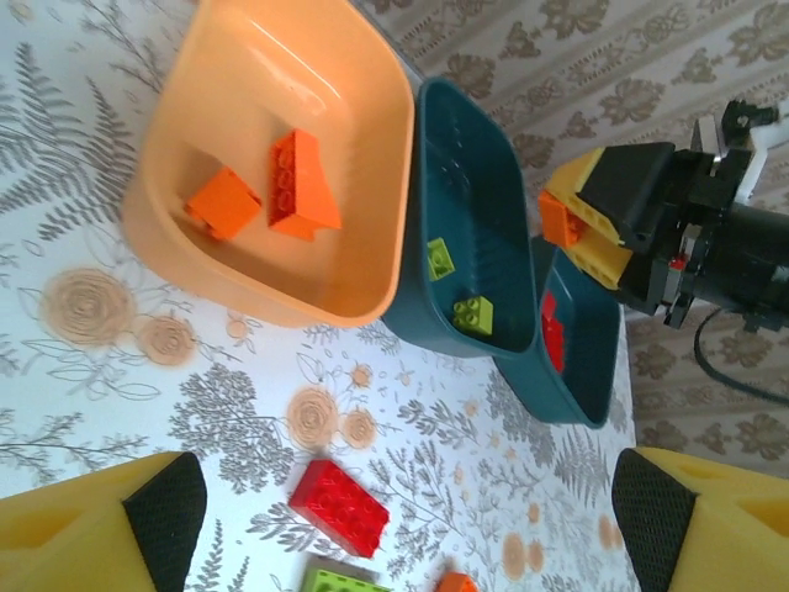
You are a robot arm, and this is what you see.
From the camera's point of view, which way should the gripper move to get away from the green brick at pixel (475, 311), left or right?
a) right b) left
b)
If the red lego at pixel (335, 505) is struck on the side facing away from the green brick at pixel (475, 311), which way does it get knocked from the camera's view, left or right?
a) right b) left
a)
